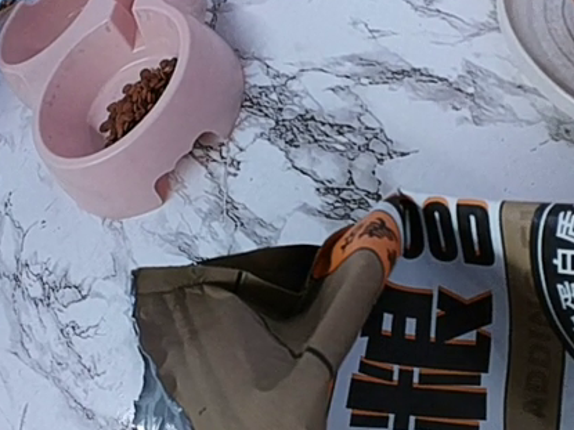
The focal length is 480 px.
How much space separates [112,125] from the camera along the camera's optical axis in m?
0.33

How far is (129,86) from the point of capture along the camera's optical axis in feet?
1.12

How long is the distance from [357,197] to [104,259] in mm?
174

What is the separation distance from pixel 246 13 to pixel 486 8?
0.585 feet

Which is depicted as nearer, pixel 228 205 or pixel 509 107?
pixel 509 107

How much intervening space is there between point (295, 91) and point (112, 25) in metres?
0.15

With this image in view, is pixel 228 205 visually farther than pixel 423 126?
Yes

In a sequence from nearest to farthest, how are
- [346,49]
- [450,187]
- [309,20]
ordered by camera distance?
[450,187]
[346,49]
[309,20]

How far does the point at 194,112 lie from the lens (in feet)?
0.93

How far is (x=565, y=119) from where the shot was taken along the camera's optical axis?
23.8 cm

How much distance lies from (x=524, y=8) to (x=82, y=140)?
0.32 m

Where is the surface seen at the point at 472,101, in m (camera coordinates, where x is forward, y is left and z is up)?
(0.260, -0.109, 0.067)

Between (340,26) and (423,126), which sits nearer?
(423,126)

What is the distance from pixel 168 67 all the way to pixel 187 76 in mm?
70

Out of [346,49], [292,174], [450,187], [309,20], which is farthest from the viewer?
[309,20]

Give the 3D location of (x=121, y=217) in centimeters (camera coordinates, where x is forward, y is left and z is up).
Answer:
(31.3, 11.3, -0.2)

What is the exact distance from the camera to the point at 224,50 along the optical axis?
1.028 ft

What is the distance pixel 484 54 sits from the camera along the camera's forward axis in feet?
0.88

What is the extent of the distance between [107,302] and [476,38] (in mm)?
294

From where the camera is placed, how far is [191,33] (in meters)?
0.29

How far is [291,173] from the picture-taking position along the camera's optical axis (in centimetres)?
28.3

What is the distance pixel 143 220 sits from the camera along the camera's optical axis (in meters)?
0.31

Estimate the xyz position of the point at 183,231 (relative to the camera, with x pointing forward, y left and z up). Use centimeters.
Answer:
(29.4, 6.5, -1.0)
